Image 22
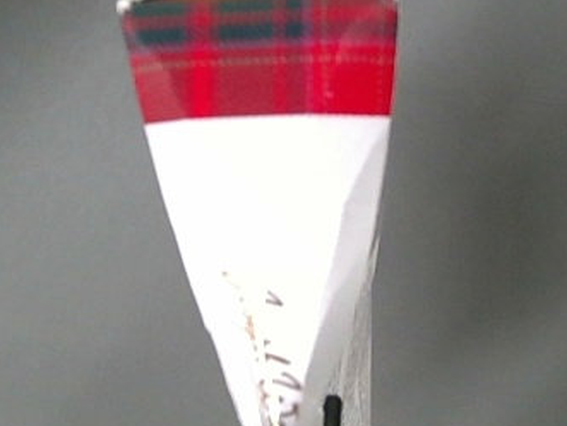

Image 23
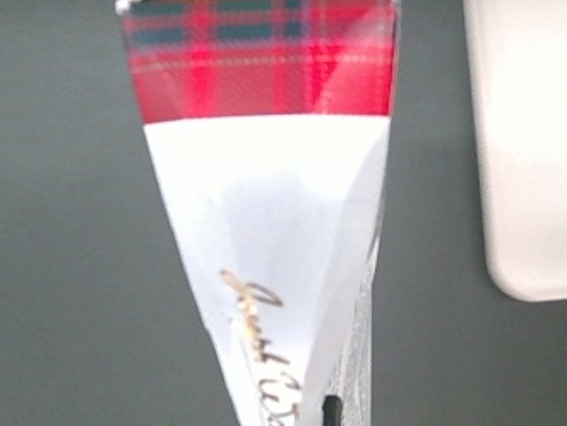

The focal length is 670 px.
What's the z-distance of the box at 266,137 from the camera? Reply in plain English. The estimated depth of the box at 266,137 from the camera is 12.5 cm.
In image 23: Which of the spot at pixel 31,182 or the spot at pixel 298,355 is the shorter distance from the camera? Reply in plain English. Of the spot at pixel 31,182 and the spot at pixel 298,355, the camera is closer to the spot at pixel 298,355.
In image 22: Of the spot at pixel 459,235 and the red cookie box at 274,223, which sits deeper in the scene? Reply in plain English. Of the spot at pixel 459,235 and the red cookie box at 274,223, the more distant from the viewpoint is the spot at pixel 459,235.
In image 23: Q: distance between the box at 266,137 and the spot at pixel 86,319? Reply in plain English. The distance from the box at 266,137 to the spot at pixel 86,319 is 46.2 cm.
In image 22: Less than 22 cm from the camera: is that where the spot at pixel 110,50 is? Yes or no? No.
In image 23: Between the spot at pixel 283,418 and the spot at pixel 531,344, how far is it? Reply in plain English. In the real scene, the spot at pixel 531,344 and the spot at pixel 283,418 are separated by 42.0 cm, point to point.
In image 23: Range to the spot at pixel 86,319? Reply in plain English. The spot at pixel 86,319 lies at roughly 54.9 cm from the camera.
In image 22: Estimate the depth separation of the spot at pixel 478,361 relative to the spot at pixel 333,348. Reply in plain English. The depth of the spot at pixel 478,361 exceeds that of the spot at pixel 333,348 by 35.9 cm.
